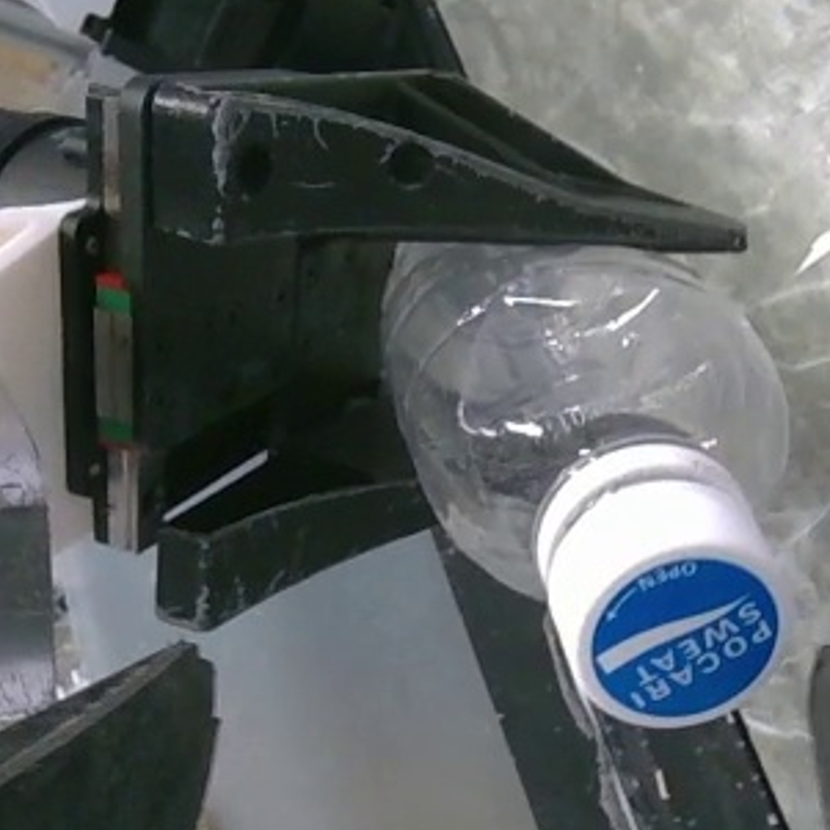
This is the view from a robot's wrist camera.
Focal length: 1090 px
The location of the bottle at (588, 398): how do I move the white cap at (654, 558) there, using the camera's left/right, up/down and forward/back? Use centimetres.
0.6cm to the left; 2.4cm up; 4.2cm forward
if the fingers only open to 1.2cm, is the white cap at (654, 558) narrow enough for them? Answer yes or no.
no
